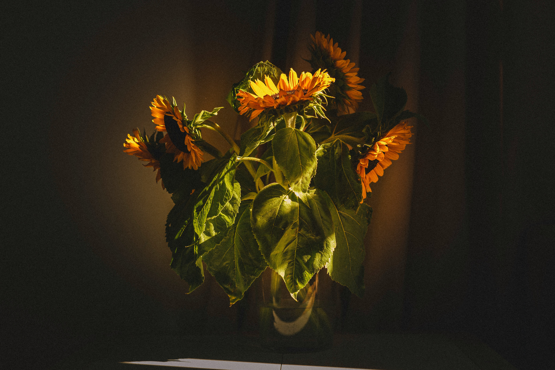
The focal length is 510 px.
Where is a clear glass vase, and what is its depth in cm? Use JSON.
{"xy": [295, 316], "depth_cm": 81.6}
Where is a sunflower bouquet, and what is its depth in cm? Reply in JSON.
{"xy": [277, 174], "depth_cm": 79.7}
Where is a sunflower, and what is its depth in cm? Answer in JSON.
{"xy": [282, 91], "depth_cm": 67.7}
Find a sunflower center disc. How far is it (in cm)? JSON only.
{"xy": [175, 133], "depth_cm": 72.9}
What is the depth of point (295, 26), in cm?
105.2
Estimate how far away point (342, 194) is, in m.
0.735
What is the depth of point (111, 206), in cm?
103.9
